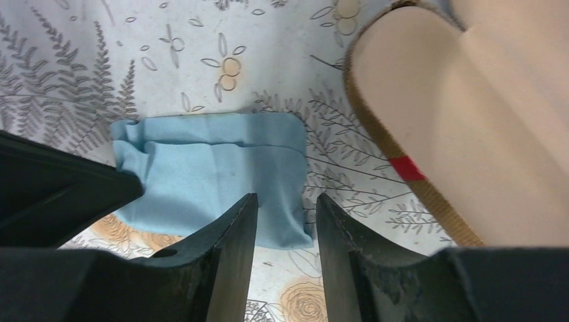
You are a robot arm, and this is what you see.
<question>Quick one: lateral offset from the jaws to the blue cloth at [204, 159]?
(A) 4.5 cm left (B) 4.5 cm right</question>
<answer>A</answer>
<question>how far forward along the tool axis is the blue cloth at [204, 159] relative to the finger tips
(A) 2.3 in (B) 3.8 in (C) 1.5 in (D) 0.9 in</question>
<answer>D</answer>
